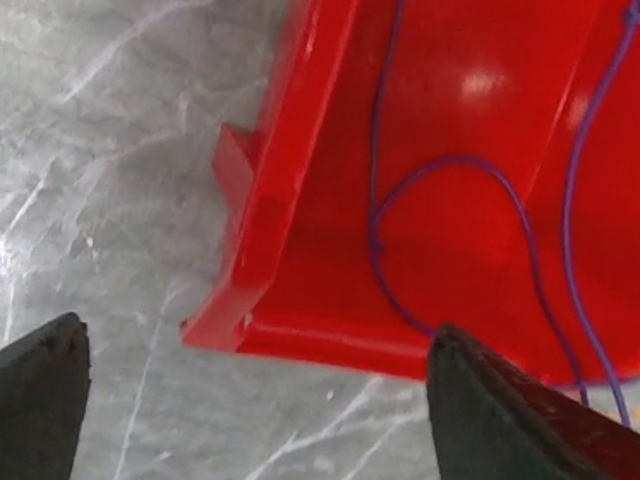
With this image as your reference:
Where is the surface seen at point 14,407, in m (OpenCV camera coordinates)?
(-0.044, 0.024, 0.105)

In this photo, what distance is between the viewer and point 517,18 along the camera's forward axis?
0.786 feet

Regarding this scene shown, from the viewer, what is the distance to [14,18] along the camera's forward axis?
0.675ft

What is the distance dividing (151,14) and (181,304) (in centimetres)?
9.2

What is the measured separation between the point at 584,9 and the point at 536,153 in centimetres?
4.9

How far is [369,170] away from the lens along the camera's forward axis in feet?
0.797

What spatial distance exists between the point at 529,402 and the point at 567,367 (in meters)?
0.131

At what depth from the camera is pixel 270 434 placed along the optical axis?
26.9cm

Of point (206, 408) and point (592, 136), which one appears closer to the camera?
point (592, 136)

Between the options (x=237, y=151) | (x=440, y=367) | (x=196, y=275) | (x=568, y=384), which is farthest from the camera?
(x=196, y=275)

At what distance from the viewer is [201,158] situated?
23.1 cm

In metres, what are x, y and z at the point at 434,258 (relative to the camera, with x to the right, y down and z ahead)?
(0.040, 0.006, 0.259)

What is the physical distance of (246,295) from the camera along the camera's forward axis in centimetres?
16.8

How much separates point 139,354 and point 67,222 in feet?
0.168

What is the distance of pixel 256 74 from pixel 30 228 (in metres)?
0.084

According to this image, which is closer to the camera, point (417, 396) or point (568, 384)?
point (568, 384)

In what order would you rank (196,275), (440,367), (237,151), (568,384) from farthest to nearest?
(196,275) → (568,384) → (237,151) → (440,367)

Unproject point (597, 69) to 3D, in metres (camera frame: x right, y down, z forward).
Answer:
(0.088, -0.054, 0.238)

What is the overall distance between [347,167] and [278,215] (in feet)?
0.279

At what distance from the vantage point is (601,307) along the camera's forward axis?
0.215m

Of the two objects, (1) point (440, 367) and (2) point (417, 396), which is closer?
(1) point (440, 367)

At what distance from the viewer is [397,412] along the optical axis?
0.278 metres

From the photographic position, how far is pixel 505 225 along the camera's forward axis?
10.29 inches
